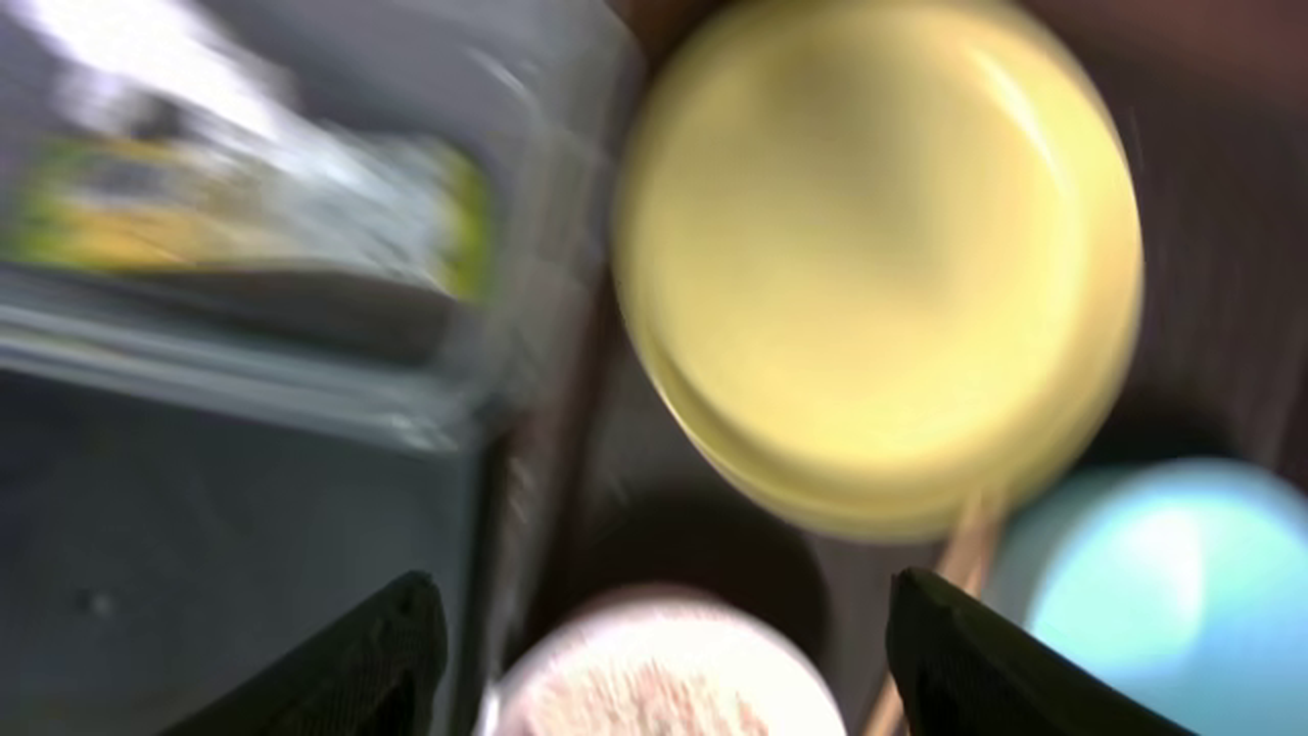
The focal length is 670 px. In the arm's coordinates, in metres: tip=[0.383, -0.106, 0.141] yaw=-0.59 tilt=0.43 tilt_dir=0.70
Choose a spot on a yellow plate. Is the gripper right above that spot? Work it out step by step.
Yellow plate: at (879, 266)
Spot straight below the gripper: (605, 446)
Gap right in the picture ≈ 0.100 m
Gap up in the picture ≈ 0.066 m
Picture right, in the arm's axes = (cos(yaw), sin(yaw)) = (cos(-0.59), sin(-0.59)) = (0.831, -0.556)
Picture up, in the arm's axes = (-sin(yaw), cos(yaw)) = (0.556, 0.831)
Move = gap right · picture right + gap up · picture up = 0.100 · (0.831, -0.556) + 0.066 · (0.556, 0.831) = (0.120, -0.001) m
Target = tip + move = (0.383, -0.106) + (0.120, -0.001) = (0.503, -0.107) m
Distance to move = √(0.120² + (-0.001)²) = 0.120 m
Lined up (within 0.02 m)? 0.120 ≥ 0.02, so no
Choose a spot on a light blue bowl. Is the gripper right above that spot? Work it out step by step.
Light blue bowl: at (1151, 573)
Spot straight below the gripper: (605, 446)
Gap right in the picture ≈ 0.213 m
Gap up in the picture ≈ -0.051 m
Picture right, in the arm's axes = (cos(yaw), sin(yaw)) = (cos(-0.59), sin(-0.59)) = (0.831, -0.556)
Picture up, in the arm's axes = (-sin(yaw), cos(yaw)) = (0.556, 0.831)
Move = gap right · picture right + gap up · picture up = 0.213 · (0.831, -0.556) + (-0.051) · (0.556, 0.831) = (0.149, -0.161) m
Target = tip + move = (0.383, -0.106) + (0.149, -0.161) = (0.532, -0.267) m
Distance to move = √(0.149² + (-0.161)²) = 0.219 m
Lined up (within 0.02 m)? 0.219 ≥ 0.02, so no
